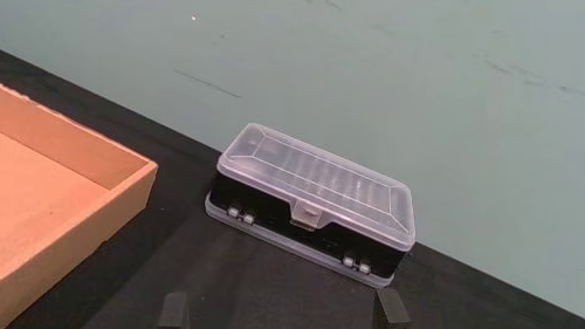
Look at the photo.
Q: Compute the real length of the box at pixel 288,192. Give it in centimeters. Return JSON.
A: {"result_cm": 15.4}
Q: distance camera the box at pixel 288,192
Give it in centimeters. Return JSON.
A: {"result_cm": 34.3}
